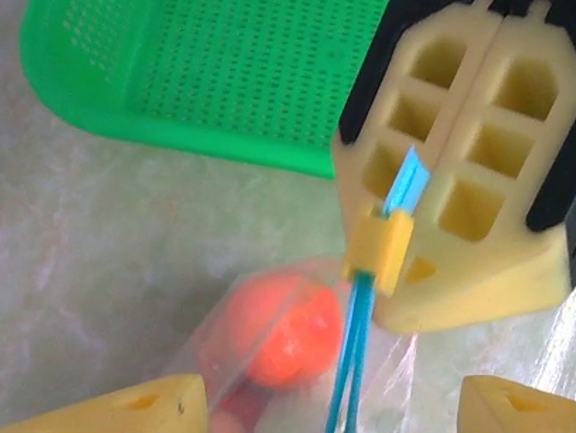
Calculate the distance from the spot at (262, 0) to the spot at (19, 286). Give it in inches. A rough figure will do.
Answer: ~11 in
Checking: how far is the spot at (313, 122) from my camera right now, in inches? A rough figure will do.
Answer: ~17 in
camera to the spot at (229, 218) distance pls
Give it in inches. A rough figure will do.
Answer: ~16 in
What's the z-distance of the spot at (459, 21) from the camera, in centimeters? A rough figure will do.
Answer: ~10 cm
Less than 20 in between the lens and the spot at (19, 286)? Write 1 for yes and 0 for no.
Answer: 1
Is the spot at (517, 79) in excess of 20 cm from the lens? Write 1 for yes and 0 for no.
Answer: 0
